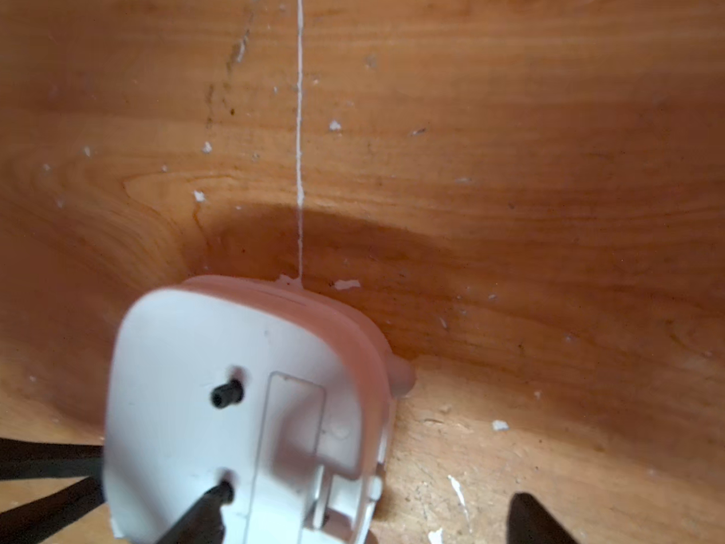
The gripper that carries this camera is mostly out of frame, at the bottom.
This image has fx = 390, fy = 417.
**Question:** Along the gripper's forward direction, how far do the fingertips have left to the small black knob near (227,395) in cm? No need to be exact. Digits only.
**Answer:** 2

**Question:** sideways and vertical correction to aim the gripper at the small black knob near (227,395) in cm? No need to be exact. Digits only. Use signs: + is right and up.
**Answer:** (-4, 2)

